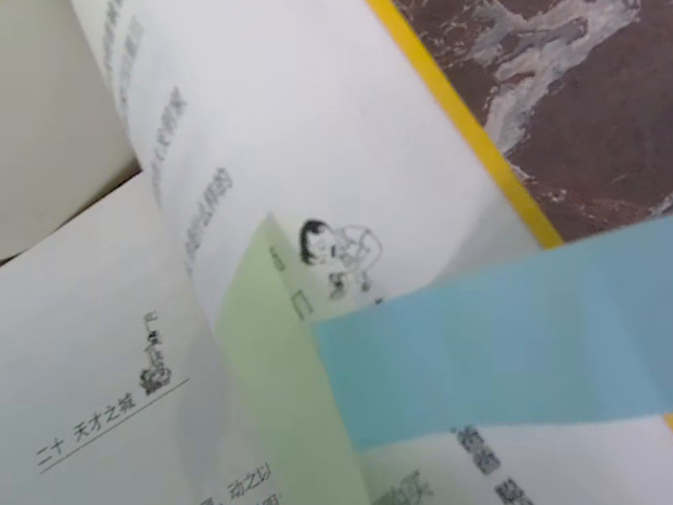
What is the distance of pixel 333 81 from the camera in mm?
101

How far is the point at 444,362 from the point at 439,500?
0.022 metres

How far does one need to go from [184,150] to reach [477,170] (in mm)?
50

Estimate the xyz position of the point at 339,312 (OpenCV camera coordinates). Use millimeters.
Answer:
(1, 8, 102)

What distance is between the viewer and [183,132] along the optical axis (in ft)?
0.384

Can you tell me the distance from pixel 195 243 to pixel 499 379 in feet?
0.196

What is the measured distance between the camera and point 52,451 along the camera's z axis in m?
0.217

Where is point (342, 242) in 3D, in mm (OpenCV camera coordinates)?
(1, -1, 101)

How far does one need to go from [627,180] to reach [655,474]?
11.1cm

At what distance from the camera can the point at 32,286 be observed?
0.756 ft

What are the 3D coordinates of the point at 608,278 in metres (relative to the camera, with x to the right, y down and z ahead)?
(0.030, 0.003, 0.074)

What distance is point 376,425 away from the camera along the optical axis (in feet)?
0.335

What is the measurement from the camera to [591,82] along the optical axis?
0.646 feet

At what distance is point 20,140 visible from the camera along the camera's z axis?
17.9 centimetres

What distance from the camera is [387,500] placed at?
10.5 cm

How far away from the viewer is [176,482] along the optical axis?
0.202m
